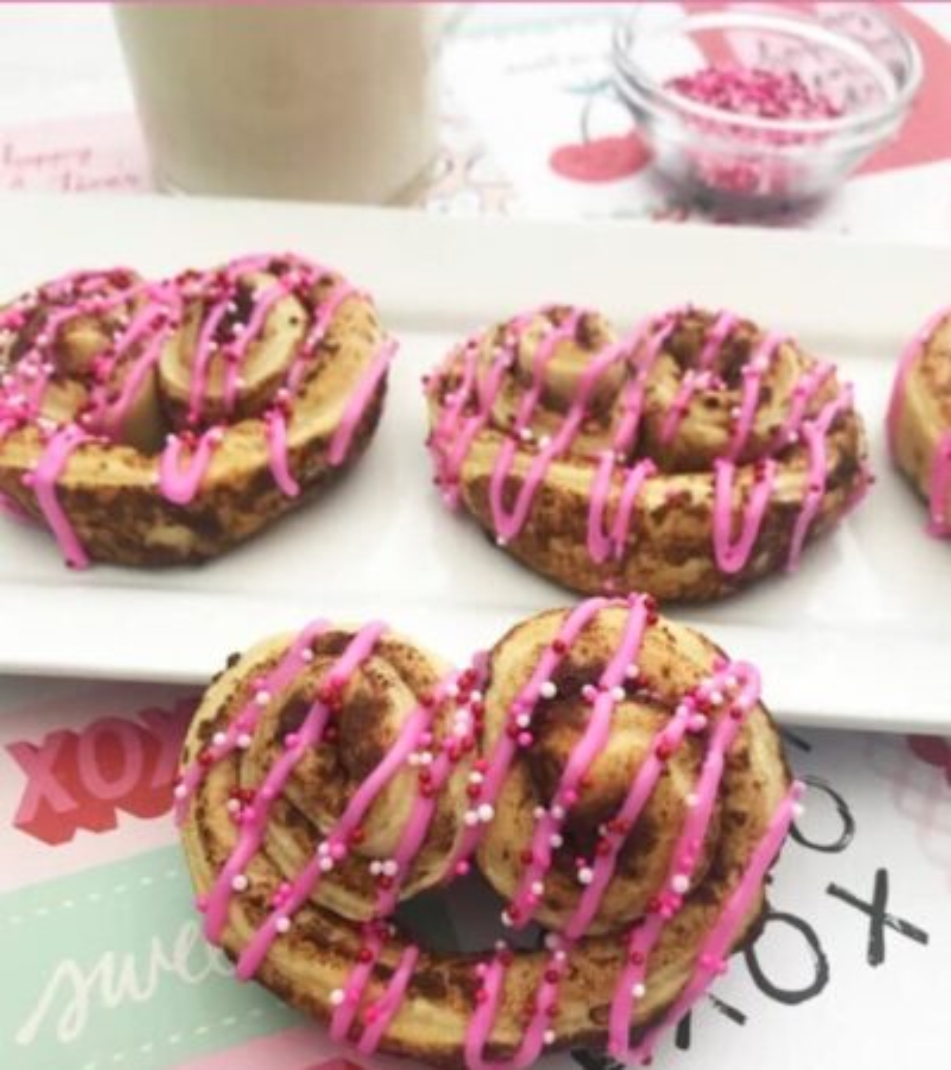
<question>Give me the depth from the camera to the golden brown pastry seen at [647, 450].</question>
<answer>16.0 in</answer>
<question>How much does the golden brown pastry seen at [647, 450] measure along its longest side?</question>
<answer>3.3 in</answer>
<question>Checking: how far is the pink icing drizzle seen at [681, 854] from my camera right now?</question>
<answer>13.0 in</answer>
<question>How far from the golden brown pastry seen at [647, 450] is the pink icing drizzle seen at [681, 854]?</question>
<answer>4.0 in</answer>
